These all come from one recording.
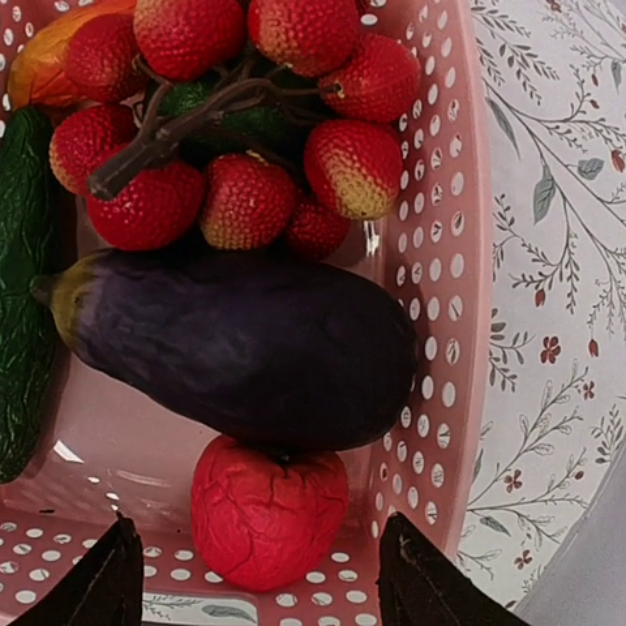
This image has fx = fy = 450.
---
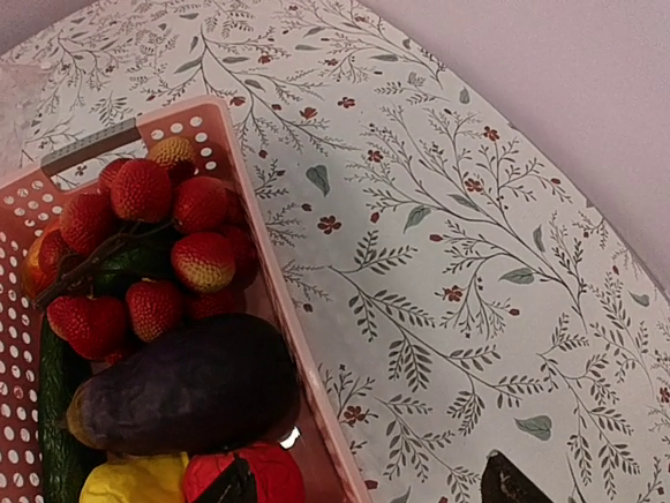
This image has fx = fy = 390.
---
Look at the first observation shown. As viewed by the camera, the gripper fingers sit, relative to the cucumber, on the right.
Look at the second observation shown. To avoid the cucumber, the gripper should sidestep right.
